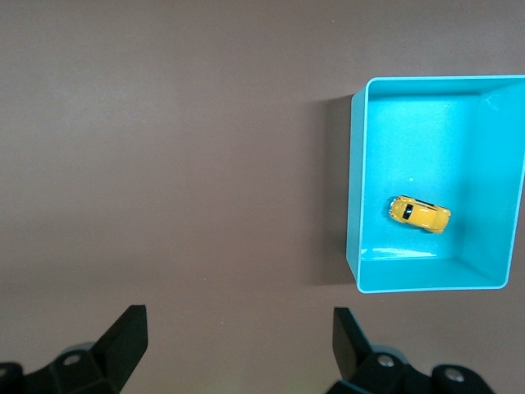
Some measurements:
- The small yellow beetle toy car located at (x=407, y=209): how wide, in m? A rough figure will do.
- 0.05 m
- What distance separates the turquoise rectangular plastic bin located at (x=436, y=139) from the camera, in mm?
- 551 mm
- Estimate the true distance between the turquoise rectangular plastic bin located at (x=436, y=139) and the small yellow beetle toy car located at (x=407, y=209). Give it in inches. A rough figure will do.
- 5 in
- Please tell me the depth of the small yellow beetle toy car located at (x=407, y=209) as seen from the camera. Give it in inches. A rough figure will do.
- 22 in
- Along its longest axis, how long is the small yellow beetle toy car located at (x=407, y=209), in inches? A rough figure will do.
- 4 in
